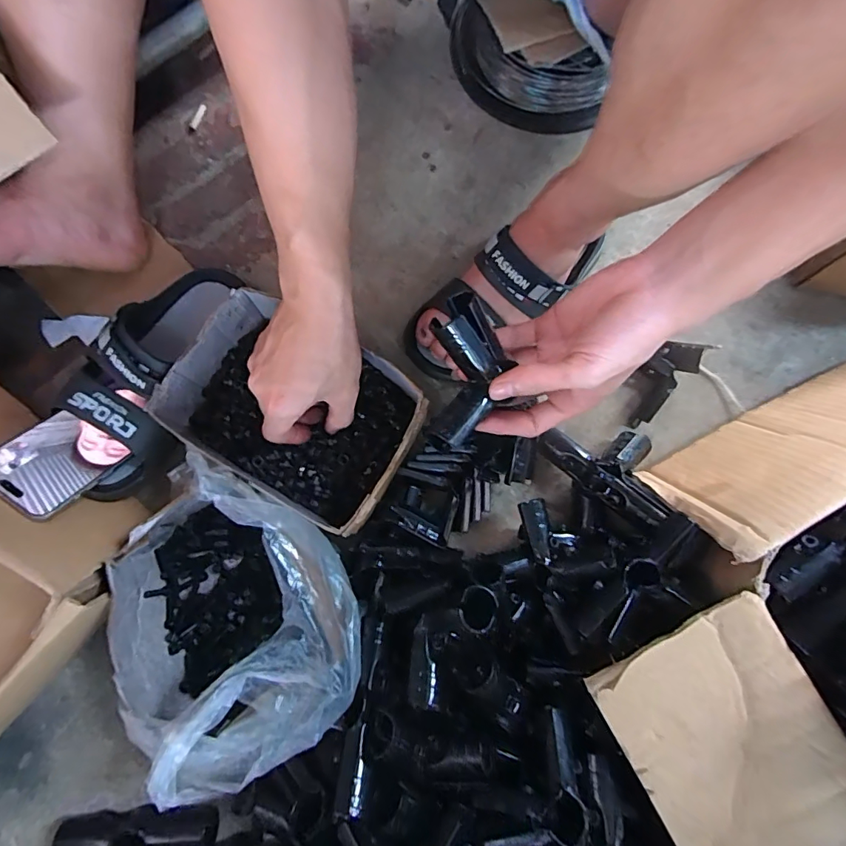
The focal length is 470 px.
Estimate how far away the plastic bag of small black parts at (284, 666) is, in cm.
39.5
